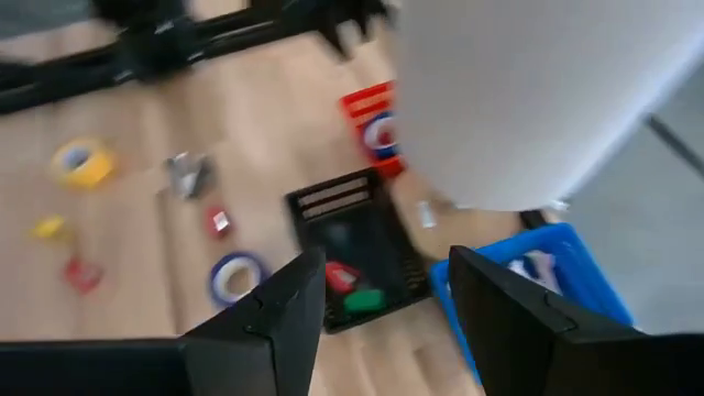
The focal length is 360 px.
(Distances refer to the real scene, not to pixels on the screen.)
The straight-line distance between the point at (x=482, y=35) and the point at (x=606, y=77) is 54 mm.
The distance between the lens and the point at (x=482, y=35) is 145 mm.
Between the point at (x=145, y=184) and the point at (x=680, y=268), the object deeper in the scene is the point at (x=680, y=268).
The estimated depth of the point at (x=109, y=334) from the camera is 373 mm.
